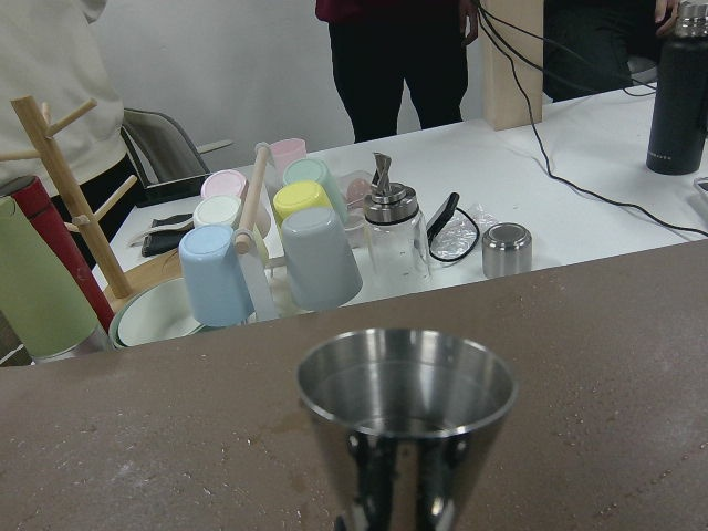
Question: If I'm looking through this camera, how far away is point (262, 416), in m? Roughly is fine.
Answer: Relative to the camera, point (262, 416) sits at a depth of 0.37m.

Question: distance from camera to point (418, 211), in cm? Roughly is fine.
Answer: Point (418, 211) is at a depth of 49cm.

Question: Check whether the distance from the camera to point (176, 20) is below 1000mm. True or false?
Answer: False

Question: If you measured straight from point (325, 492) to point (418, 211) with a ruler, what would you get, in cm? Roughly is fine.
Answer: distance from point (325, 492) to point (418, 211) is roughly 27cm

